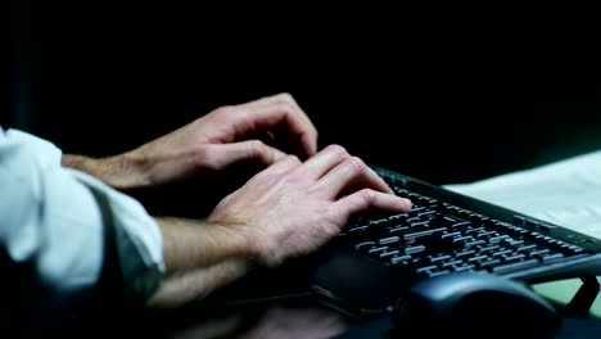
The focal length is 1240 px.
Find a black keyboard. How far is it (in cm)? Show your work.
Position in the image: (453, 240)
Endpoints: (346, 230), (584, 253)
Span in pixels = sqrt((584 - 346)^2 + (253 - 230)^2) = 239 px
Physical span: about 23.0 cm
Depth = focal length * physical span / span in pixels = 1240 * 23.0 / 239 = 119.3 cm
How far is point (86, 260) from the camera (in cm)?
102.0
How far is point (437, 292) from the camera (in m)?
1.001
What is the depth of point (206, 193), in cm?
136.9
